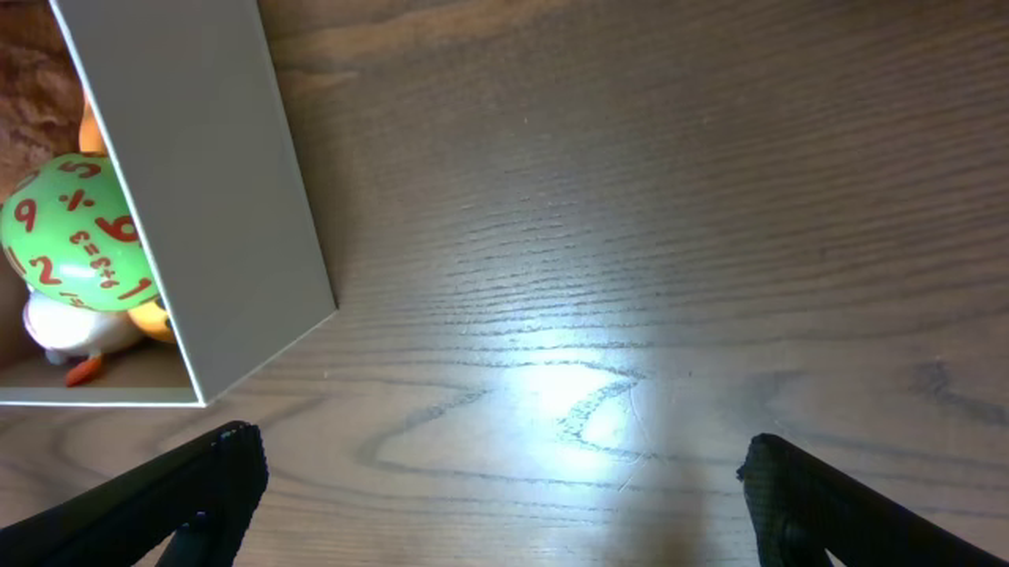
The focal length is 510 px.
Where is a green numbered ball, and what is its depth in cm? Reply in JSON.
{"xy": [68, 230], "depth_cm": 18.7}
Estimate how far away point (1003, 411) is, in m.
0.23
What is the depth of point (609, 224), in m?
0.25
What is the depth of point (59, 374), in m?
0.27
